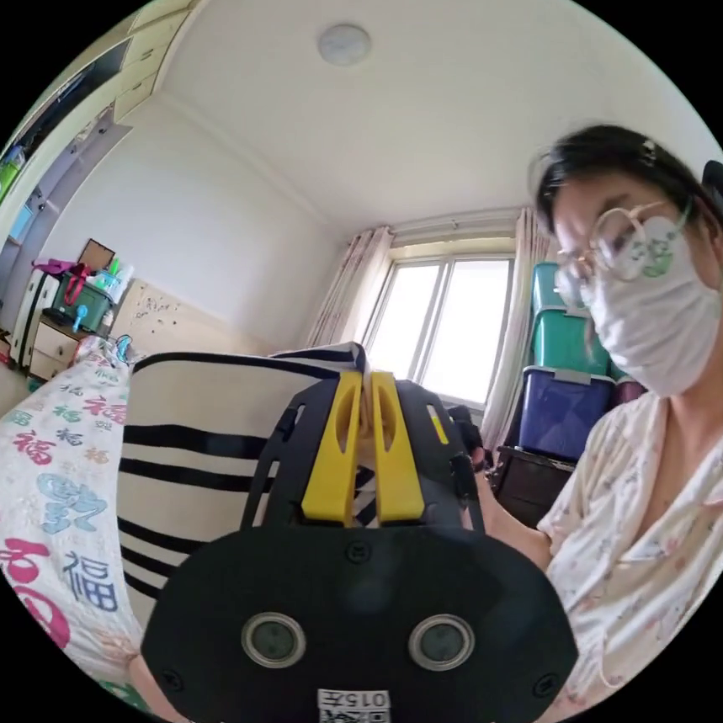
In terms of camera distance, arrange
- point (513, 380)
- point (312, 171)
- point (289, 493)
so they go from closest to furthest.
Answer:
point (289, 493), point (513, 380), point (312, 171)

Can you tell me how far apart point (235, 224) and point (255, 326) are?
135.1 centimetres

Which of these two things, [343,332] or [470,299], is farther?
[343,332]

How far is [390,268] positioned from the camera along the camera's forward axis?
317.7 cm

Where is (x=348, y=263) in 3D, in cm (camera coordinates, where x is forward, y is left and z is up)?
(322.8, 18.4, 141.2)

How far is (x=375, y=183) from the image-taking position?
7.746 ft

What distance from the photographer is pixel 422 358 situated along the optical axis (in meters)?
2.47

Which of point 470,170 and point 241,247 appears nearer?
point 470,170

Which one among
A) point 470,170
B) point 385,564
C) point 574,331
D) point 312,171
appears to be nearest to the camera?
point 385,564

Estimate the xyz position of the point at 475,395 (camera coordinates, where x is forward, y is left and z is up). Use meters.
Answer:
(2.011, -1.054, -0.306)

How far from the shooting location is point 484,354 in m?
2.08

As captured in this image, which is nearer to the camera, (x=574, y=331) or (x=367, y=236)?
(x=574, y=331)

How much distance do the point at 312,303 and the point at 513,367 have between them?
289.8 cm

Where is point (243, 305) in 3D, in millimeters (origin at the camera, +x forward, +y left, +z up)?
(2738, 1492, 717)

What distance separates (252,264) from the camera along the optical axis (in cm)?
271.4

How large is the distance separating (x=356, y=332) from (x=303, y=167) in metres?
2.27

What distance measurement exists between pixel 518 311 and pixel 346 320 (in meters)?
1.90

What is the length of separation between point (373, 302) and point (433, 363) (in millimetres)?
1204

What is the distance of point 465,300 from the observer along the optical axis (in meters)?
2.38

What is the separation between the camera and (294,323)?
11.018ft

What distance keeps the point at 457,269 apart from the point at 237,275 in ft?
8.78

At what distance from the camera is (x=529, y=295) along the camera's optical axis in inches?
59.69

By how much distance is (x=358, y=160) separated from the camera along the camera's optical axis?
2.08 metres
